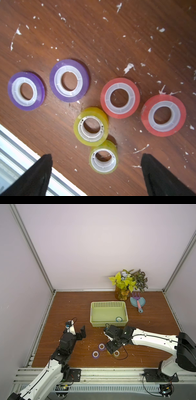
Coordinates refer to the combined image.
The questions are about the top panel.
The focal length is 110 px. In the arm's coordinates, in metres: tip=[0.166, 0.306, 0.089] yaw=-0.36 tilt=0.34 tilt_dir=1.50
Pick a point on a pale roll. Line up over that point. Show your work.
Pale roll: pixel (103, 167)
Spot straight below the gripper: (99, 131)
Error right in the image ≈ 0.006 m
Error up in the image ≈ -0.055 m
Image right, in the arm's axes = (cos(yaw), sin(yaw)) = (cos(-0.36), sin(-0.36)) = (0.936, -0.352)
Image up, in the arm's axes = (-sin(yaw), cos(yaw)) = (0.352, 0.936)
Move = error right × image right + error up × image up = 0.006 × (0.936, -0.352) + (-0.055) × (0.352, 0.936) = (-0.014, -0.054) m
Target = tip + move = (0.166, 0.306) + (-0.014, -0.054) = (0.152, 0.252) m
Distance to move = √((-0.014)² + (-0.054)²) = 0.056 m
Lined up already (within 0.02 m)? 0.056 ≥ 0.02, so no
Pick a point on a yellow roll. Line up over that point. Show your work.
Yellow roll: pixel (76, 129)
Spot straight below the gripper: (99, 131)
Error right in the image ≈ -0.033 m
Error up in the image ≈ 0.003 m
Image right, in the arm's axes = (cos(yaw), sin(yaw)) = (cos(-0.36), sin(-0.36)) = (0.936, -0.352)
Image up, in the arm's axes = (-sin(yaw), cos(yaw)) = (0.352, 0.936)
Move = error right × image right + error up × image up = -0.033 × (0.936, -0.352) + 0.003 × (0.352, 0.936) = (-0.030, 0.014) m
Target = tip + move = (0.166, 0.306) + (-0.030, 0.014) = (0.136, 0.320) m
Distance to move = √((-0.030)² + 0.014²) = 0.033 m
Lined up already (within 0.02 m)? 0.033 ≥ 0.02, so no
